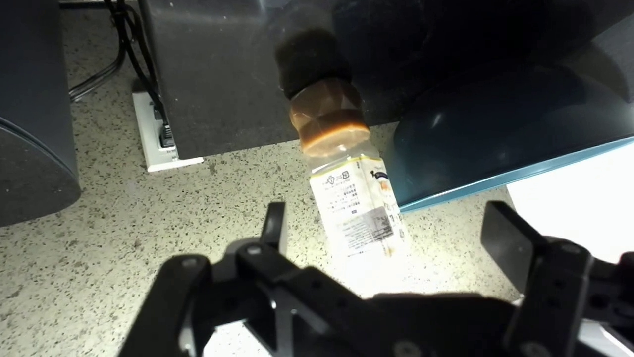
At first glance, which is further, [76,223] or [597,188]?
[597,188]

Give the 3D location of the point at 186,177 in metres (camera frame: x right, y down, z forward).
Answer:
(-0.177, -0.003, 0.487)

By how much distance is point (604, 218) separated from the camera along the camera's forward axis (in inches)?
19.61

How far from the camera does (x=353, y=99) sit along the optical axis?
33.1 cm

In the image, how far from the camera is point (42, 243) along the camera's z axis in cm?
41.9

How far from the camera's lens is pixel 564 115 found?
32.3 cm

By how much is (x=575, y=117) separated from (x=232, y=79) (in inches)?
11.76

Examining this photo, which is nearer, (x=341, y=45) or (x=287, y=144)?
(x=341, y=45)

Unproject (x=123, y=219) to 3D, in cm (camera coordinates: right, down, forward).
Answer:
(-24.2, 5.0, 45.0)

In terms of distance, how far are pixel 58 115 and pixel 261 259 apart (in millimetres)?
323

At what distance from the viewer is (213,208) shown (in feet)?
1.588

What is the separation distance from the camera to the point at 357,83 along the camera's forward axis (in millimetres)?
360

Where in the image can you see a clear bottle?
[354, 208]

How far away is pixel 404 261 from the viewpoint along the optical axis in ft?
0.976

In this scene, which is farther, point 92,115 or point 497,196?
point 497,196

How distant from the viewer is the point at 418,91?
43.3 cm

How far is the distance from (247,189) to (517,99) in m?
0.341

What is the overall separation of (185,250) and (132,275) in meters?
0.066
